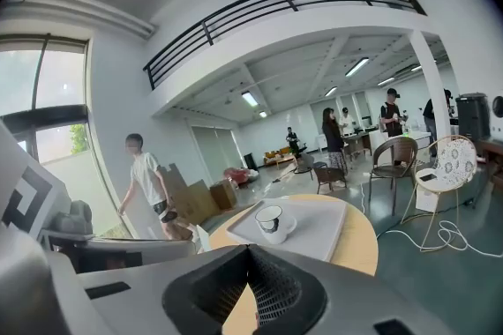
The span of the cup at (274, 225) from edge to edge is 10 centimeters.
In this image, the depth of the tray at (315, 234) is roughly 33 centimeters.
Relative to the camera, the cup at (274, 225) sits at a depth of 32 centimeters.
